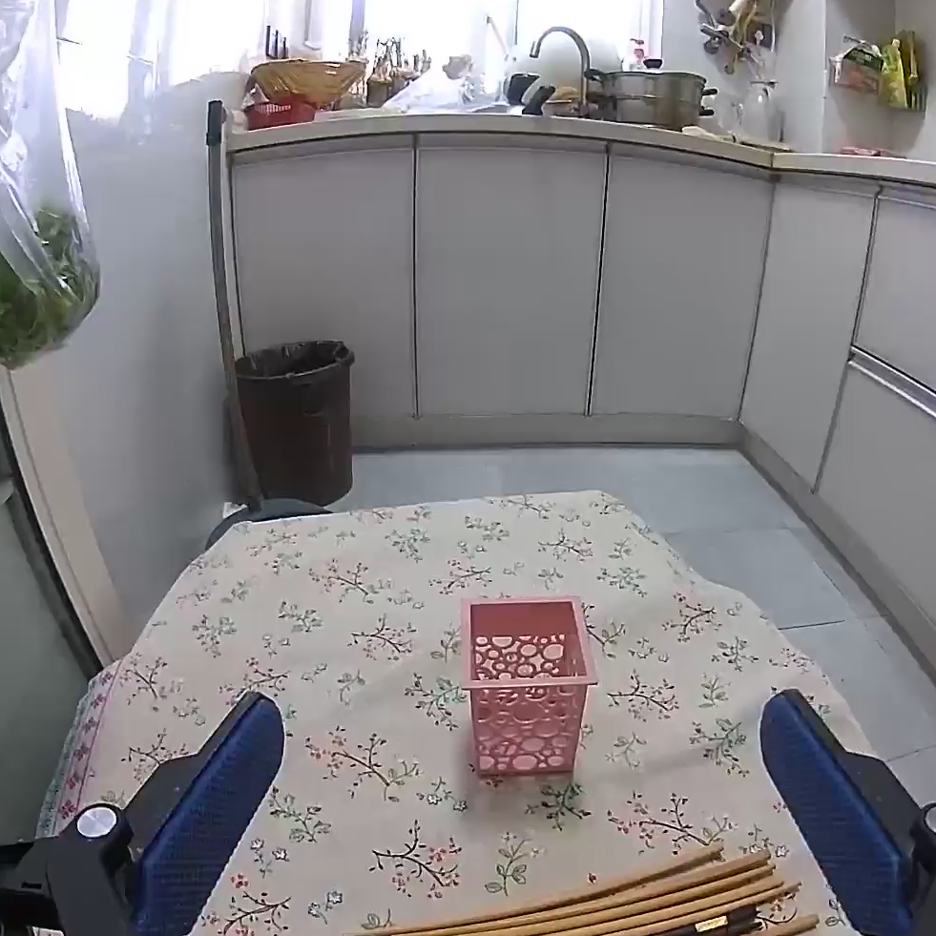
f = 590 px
what move in the camera's directions, left/right, up/down and forward/back, gets the small pink lattice plastic basket near (x=528, y=684) to where the wooden chopstick near (x=740, y=864) is?

13.4 centimetres to the right, 12.3 centimetres down and 1.4 centimetres back

Is the width of the small pink lattice plastic basket near (x=528, y=684) too great for fingers that open to 20 centimetres? True or false?

False

